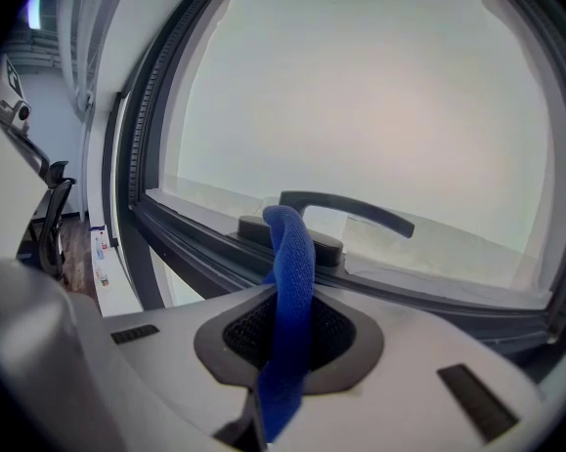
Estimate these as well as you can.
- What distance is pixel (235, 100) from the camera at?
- roughly 18.2 cm
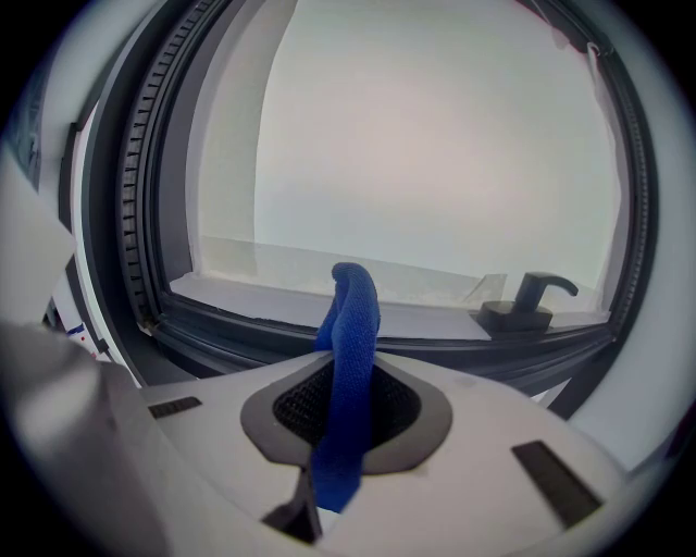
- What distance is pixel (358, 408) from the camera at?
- roughly 7.5 cm
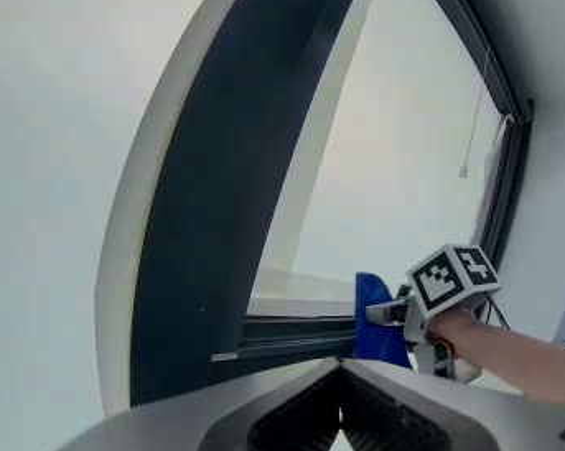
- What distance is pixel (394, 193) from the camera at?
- roughly 45.9 cm
